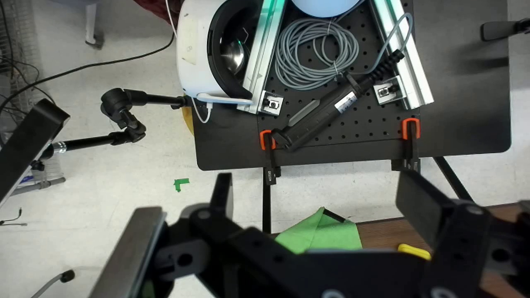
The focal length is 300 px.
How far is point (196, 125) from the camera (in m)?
0.659
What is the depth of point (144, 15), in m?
1.406
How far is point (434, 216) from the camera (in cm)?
12.8
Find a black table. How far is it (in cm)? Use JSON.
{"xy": [232, 149], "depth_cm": 65.5}
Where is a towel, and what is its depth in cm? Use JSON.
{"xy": [331, 233], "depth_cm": 62.4}
